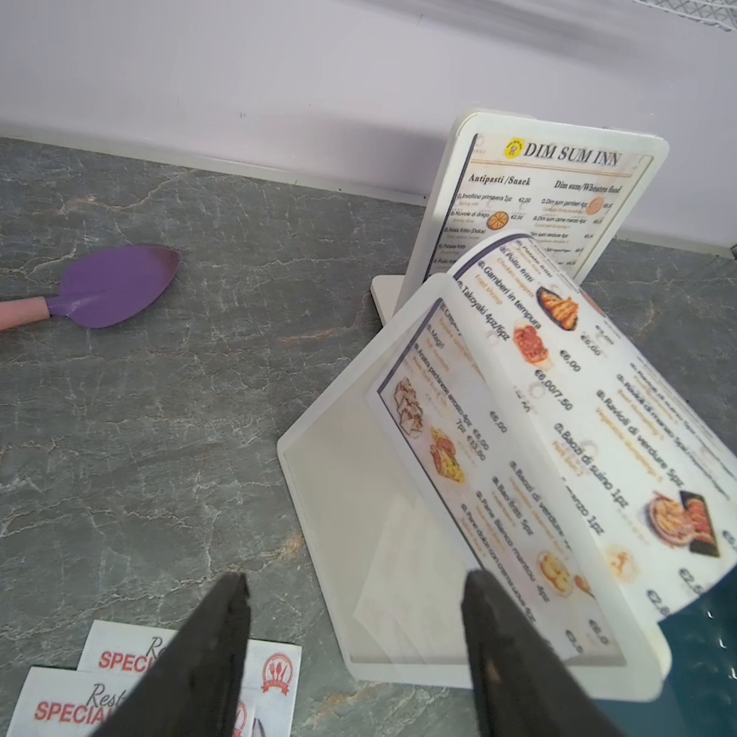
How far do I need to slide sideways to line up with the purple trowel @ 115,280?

Close to 20.8cm left.

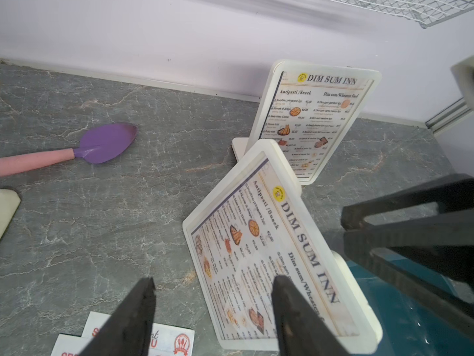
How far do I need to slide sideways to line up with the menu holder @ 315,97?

Close to 15.2cm right.

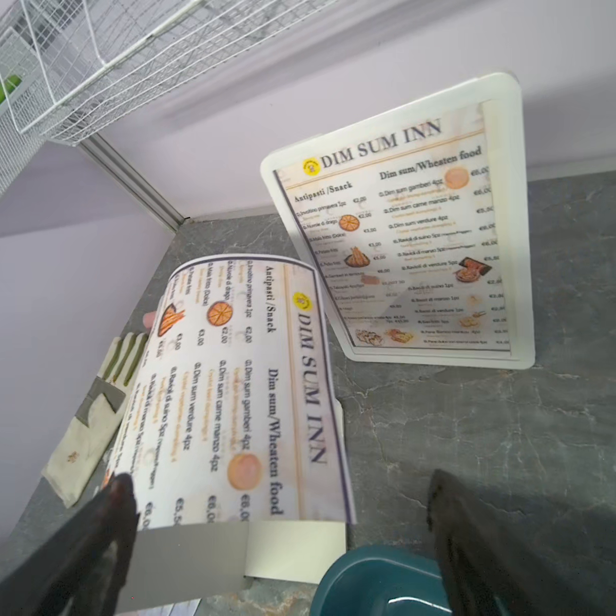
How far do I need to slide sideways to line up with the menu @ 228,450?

Close to 2.3cm left.

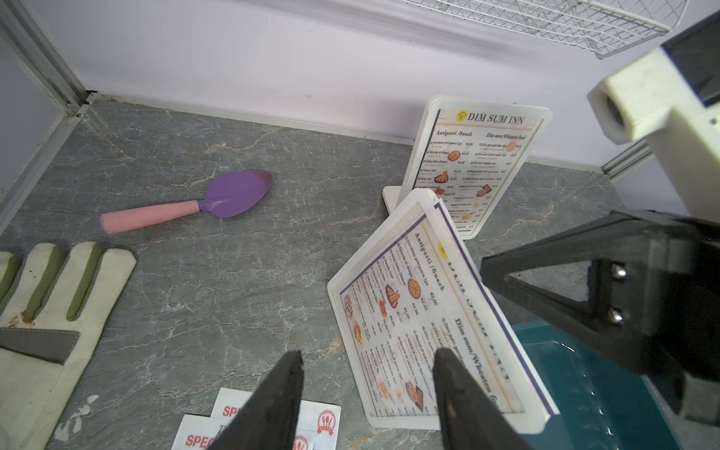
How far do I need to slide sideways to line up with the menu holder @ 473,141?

Close to 13.8cm right.

